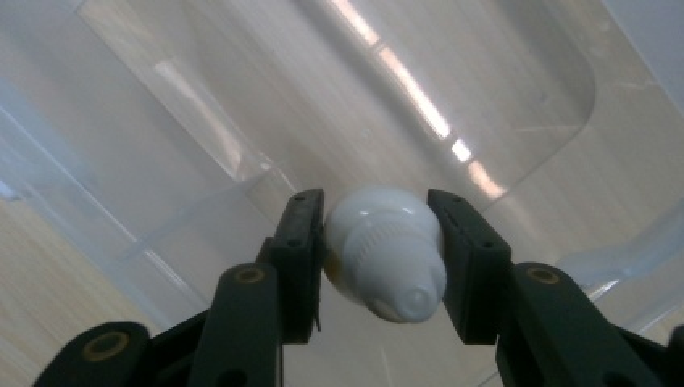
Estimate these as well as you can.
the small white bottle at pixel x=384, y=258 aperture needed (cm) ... 2.8
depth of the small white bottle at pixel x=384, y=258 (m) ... 0.074
